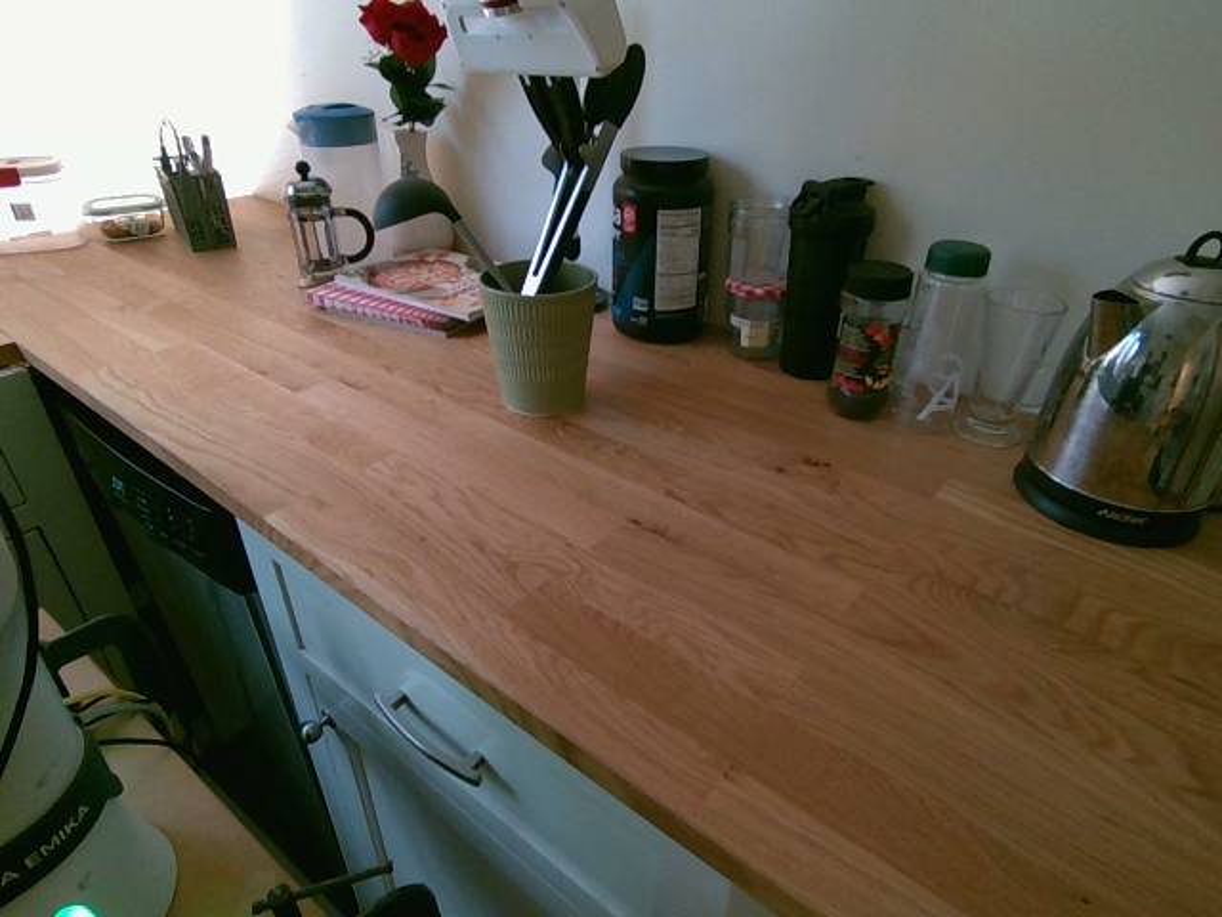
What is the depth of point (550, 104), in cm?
71.1
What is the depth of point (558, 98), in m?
0.698
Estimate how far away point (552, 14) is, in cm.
62.1
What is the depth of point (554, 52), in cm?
64.8
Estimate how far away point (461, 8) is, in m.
0.685
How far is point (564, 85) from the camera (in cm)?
69.6
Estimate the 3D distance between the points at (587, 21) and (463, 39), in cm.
17.5
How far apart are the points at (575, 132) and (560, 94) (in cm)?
4.4
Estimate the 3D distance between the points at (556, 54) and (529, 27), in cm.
3.3
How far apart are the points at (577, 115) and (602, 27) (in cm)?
12.0
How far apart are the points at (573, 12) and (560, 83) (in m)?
0.097
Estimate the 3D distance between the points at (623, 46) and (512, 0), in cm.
10.1
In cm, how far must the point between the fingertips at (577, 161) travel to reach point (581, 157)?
0.9
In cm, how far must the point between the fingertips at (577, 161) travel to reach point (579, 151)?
1.5
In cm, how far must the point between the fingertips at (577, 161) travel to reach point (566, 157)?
1.5
